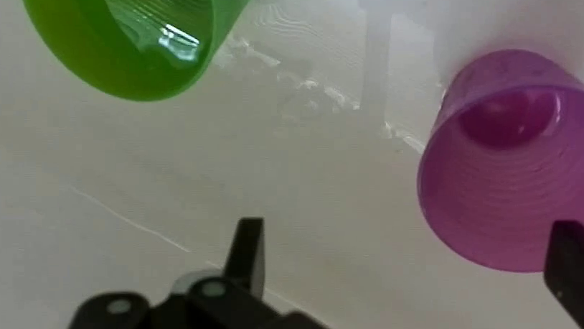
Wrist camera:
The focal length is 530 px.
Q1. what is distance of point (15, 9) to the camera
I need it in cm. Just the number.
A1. 31.0

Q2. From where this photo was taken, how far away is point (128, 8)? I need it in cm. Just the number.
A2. 23.7

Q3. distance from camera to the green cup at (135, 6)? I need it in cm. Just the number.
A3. 24.1

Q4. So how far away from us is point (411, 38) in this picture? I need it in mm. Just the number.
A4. 259

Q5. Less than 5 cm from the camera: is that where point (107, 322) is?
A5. no

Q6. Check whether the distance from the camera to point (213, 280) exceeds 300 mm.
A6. no

